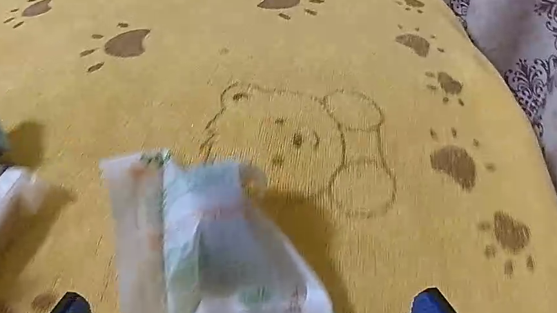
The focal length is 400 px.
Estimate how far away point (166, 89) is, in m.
0.25
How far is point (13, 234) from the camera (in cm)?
17.7
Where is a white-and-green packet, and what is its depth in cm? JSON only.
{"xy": [221, 258], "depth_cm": 14.7}
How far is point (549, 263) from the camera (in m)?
0.15
